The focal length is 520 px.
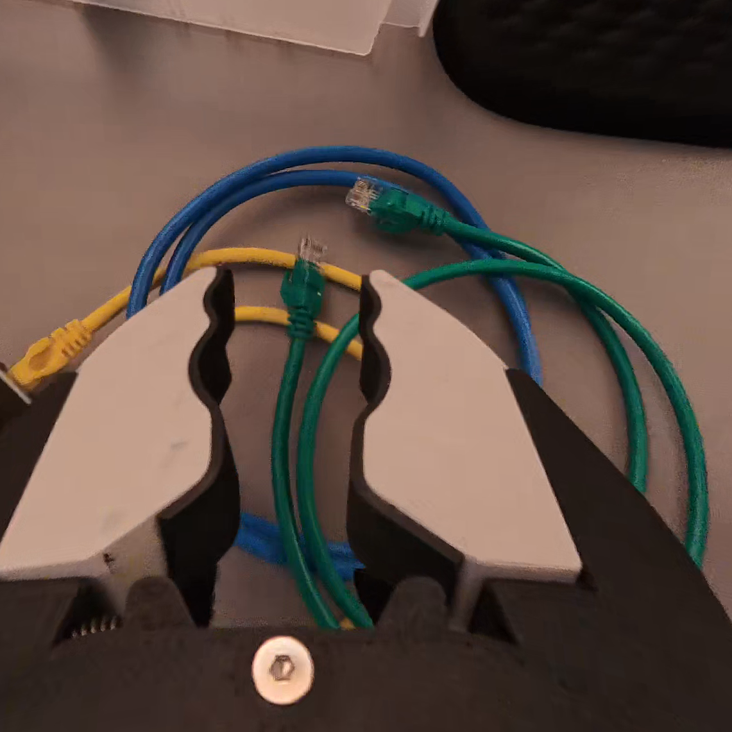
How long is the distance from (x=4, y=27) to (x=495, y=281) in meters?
0.237

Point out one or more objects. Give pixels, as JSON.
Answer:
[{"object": "green cord", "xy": [616, 362]}, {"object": "yellow cord", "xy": [56, 351]}, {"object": "blue cord", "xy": [276, 183]}]

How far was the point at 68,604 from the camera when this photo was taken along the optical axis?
0.191 feet

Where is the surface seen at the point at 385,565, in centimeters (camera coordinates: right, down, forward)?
(0.2, 2.8, 7.7)

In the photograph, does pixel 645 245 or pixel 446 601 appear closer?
pixel 446 601

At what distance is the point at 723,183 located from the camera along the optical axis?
0.241 metres

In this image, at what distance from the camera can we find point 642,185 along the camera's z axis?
0.236 metres

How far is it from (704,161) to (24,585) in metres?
0.286

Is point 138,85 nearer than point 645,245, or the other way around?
point 138,85

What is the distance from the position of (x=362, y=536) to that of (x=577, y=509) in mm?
29

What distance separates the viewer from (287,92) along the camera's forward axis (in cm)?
21.2

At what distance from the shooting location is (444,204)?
220 mm

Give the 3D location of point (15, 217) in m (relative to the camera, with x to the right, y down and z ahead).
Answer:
(-0.145, -0.061, 0.190)

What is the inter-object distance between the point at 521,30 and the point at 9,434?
9.27 inches

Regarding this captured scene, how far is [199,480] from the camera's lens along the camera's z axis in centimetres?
7.3

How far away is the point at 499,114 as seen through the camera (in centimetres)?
22.6

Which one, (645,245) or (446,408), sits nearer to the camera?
(446,408)

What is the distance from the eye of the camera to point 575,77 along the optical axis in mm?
213
